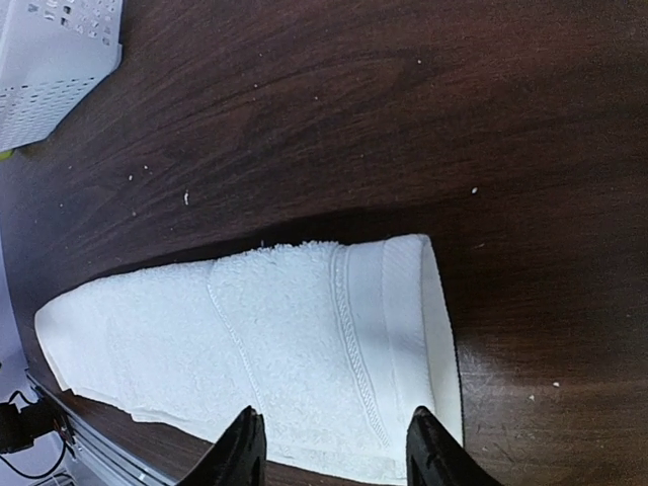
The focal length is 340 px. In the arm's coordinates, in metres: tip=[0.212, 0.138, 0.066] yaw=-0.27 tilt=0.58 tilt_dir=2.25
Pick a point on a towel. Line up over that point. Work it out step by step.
Towel: at (327, 336)
Where the gripper would land: (373, 382)
Error right in the image ≈ -0.018 m
Error up in the image ≈ 0.016 m
Image right, in the arm's axes = (cos(yaw), sin(yaw)) = (cos(-0.27), sin(-0.27)) = (0.964, -0.267)
Image up, in the arm's axes = (-sin(yaw), cos(yaw)) = (0.267, 0.964)
Move = error right × image right + error up × image up = -0.018 × (0.964, -0.267) + 0.016 × (0.267, 0.964) = (-0.013, 0.020) m
New position = tip + move = (0.212, 0.138) + (-0.013, 0.020) = (0.199, 0.158) m
Length of the move = √((-0.013)² + 0.020²) = 0.024 m
Lined up before moving (within 0.02 m)? 0.024 ≥ 0.02, so no
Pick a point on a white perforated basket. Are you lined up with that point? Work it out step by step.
White perforated basket: at (59, 45)
Where the gripper would land: (373, 382)
Error right in the image ≈ -0.189 m
Error up in the image ≈ 0.179 m
Image right, in the arm's axes = (cos(yaw), sin(yaw)) = (cos(-0.27), sin(-0.27)) = (0.964, -0.267)
Image up, in the arm's axes = (-sin(yaw), cos(yaw)) = (0.267, 0.964)
Move = error right × image right + error up × image up = -0.189 × (0.964, -0.267) + 0.179 × (0.267, 0.964) = (-0.134, 0.223) m
New position = tip + move = (0.212, 0.138) + (-0.134, 0.223) = (0.078, 0.361) m
Length of the move = √((-0.134)² + 0.223²) = 0.260 m
Lined up (within 0.02 m)? 0.260 ≥ 0.02, so no
